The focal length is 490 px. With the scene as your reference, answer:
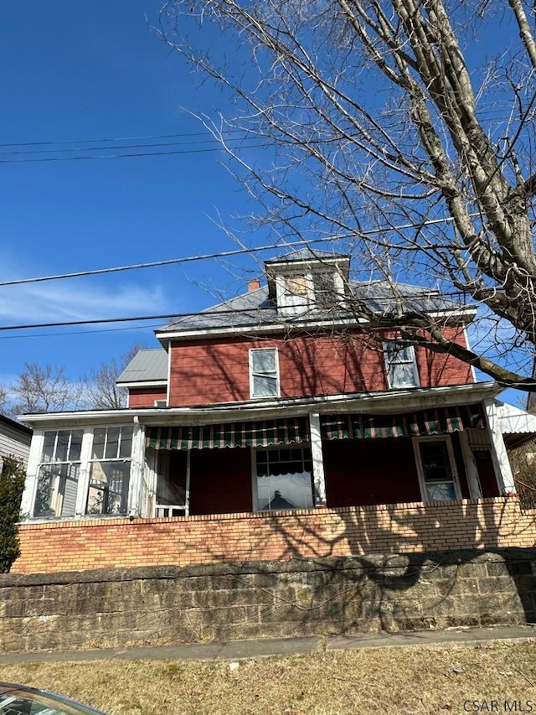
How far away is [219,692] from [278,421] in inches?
263

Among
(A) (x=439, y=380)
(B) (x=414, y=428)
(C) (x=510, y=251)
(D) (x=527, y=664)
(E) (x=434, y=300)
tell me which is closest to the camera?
(D) (x=527, y=664)

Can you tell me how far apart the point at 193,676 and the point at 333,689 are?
1511mm

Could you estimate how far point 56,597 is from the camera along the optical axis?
273 inches

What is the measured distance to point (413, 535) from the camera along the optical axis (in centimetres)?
925

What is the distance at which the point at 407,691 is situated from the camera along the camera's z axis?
4480 mm

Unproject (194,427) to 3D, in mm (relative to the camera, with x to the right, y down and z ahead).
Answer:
(-1665, 1598, 11242)

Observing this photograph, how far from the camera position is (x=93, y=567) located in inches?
373

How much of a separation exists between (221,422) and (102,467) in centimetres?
280

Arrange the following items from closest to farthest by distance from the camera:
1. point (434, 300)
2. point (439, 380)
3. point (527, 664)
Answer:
point (527, 664) → point (434, 300) → point (439, 380)

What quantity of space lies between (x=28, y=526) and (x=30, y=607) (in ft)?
11.1

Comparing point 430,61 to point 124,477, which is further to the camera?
point 124,477

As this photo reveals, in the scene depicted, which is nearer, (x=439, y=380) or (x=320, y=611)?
(x=320, y=611)

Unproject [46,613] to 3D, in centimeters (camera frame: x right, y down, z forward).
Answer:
(-308, 355, 688)

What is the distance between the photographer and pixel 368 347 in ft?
26.0

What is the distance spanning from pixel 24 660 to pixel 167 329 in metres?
9.31

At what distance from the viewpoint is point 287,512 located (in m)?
9.65

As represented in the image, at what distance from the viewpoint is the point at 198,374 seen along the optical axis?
552 inches

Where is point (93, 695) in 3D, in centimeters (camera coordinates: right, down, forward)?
(-174, 336, 492)

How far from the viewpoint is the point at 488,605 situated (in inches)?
252

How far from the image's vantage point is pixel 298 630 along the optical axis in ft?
21.2

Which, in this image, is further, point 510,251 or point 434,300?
point 434,300

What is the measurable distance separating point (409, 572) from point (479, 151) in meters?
5.56
